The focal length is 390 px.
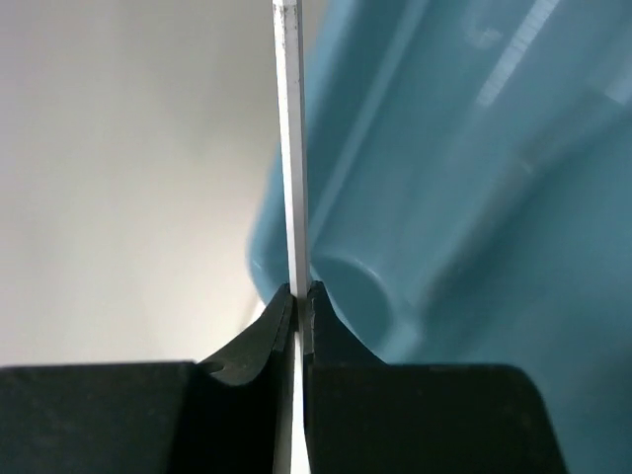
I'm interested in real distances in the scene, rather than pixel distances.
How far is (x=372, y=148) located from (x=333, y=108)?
4.2cm

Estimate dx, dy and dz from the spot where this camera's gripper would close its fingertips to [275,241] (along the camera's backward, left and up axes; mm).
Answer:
(-148, 27, 18)

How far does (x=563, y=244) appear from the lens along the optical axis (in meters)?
0.181

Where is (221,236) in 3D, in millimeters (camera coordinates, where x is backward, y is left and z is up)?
(-394, 97, 3)

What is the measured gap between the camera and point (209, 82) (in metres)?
0.274

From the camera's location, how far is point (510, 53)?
212mm

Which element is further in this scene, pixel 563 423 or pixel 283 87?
pixel 563 423

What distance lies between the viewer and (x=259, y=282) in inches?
12.07

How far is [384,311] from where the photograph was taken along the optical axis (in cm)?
29.9

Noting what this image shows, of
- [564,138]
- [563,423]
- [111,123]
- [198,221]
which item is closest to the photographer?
[564,138]

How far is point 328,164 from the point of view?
263 millimetres

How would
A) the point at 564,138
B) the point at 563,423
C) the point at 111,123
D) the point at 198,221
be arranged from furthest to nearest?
the point at 198,221 > the point at 111,123 > the point at 563,423 > the point at 564,138

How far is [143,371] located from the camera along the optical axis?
3.4 centimetres

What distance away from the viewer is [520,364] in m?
0.215

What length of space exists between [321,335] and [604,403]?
18.1cm

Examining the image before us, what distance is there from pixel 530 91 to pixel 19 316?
425mm

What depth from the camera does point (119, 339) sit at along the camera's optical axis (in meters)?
0.431

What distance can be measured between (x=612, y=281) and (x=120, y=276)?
1.222 ft

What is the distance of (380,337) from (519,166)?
6.46 inches

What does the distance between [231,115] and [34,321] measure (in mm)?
262

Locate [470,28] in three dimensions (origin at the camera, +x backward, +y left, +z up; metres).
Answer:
(-0.214, -0.085, 0.117)

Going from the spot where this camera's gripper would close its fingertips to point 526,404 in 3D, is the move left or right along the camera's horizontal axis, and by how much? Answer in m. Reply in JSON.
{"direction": "right", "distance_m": 0.022}

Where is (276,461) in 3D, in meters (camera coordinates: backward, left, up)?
(-0.073, 0.008, -0.042)

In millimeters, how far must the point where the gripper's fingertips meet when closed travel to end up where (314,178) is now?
133

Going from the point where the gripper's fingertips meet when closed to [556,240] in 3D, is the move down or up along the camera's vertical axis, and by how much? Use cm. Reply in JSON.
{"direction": "up", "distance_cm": 1.9}

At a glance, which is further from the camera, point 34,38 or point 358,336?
point 358,336

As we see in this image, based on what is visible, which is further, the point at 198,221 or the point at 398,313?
the point at 198,221
